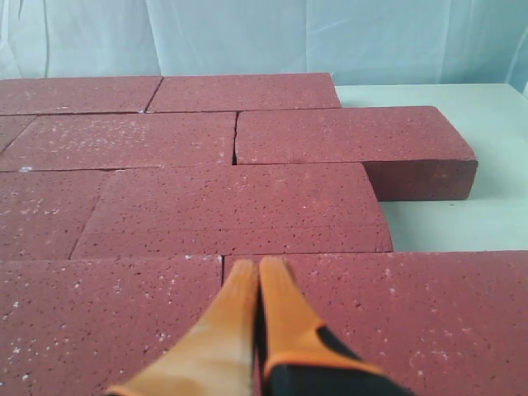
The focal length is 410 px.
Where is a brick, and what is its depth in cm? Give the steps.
Location: (415, 156)
Opposite edges: (236, 153), (473, 153)
Span in the image = 473 − 236 = 237 px
Real span ≈ 23.4 cm
Distance = focal length × real span ÷ span in the image = 410 × 23.4 ÷ 237 = 40.5 cm
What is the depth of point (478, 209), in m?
0.412
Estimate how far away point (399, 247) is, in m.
0.371
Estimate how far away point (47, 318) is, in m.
0.256
